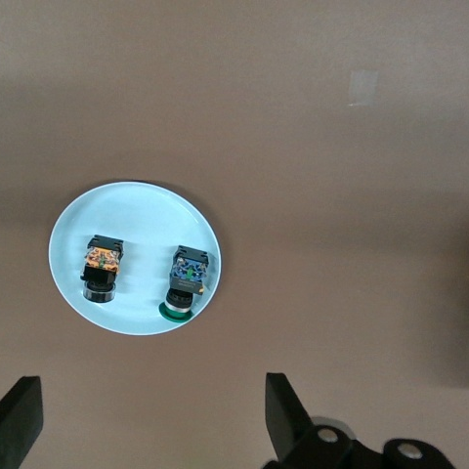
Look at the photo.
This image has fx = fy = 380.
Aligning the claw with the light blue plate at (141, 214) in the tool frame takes 31 mm left and 67 mm up.
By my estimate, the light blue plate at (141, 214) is 402 mm from the camera.
